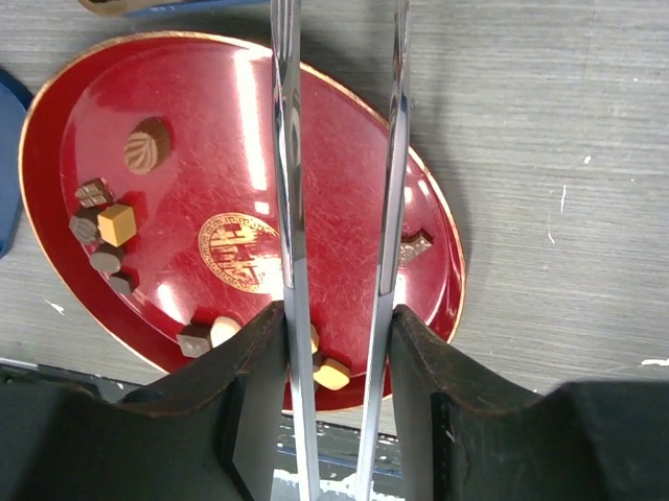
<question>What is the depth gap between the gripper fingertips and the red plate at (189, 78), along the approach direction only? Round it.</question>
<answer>Approximately 15 cm.</answer>
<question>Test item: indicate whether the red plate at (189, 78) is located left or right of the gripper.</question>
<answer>Left.</answer>
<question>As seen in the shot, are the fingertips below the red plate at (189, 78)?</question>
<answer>Yes.</answer>
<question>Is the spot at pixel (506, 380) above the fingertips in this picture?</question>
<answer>No.</answer>
